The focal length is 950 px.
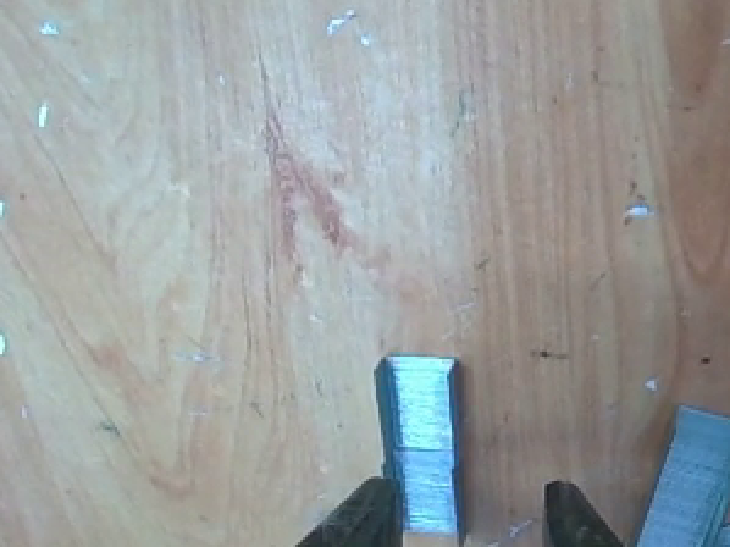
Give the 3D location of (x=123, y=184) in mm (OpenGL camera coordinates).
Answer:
(-39, 14, -165)

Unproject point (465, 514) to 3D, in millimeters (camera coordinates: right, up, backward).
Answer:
(18, -44, -171)

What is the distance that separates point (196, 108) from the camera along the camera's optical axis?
0.509 ft

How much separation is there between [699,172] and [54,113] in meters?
0.101

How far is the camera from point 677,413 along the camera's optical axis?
0.149 m

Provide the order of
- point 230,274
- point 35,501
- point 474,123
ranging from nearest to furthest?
point 474,123 → point 230,274 → point 35,501

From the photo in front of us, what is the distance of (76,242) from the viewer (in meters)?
0.172

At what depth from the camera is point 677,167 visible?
0.134 metres

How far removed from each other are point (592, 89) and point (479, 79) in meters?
0.016

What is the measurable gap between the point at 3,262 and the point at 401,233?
0.242 feet

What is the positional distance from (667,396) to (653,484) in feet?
0.058

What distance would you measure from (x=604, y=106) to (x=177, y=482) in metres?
0.109

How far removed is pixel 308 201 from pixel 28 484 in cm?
9.2

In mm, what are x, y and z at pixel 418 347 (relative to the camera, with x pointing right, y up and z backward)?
(9, -13, -160)

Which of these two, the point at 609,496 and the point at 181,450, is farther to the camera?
the point at 181,450

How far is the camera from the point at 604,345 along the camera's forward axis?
149mm

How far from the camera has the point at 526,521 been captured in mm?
167

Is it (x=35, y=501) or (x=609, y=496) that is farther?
(x=35, y=501)

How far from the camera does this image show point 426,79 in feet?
0.464

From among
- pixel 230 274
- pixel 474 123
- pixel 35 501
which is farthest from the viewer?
pixel 35 501

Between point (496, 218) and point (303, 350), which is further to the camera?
point (303, 350)

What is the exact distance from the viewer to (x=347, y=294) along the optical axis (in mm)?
160

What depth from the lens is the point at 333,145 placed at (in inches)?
5.91
